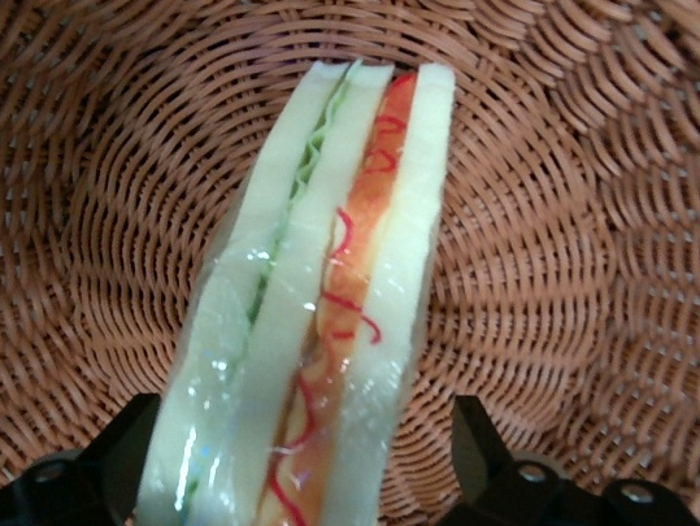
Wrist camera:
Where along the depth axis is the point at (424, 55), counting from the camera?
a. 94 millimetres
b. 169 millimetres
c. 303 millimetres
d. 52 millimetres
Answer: b. 169 millimetres
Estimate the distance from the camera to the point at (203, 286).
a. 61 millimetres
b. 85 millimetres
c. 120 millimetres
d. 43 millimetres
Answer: c. 120 millimetres
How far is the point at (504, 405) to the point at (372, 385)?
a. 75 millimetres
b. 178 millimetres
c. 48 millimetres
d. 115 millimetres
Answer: d. 115 millimetres
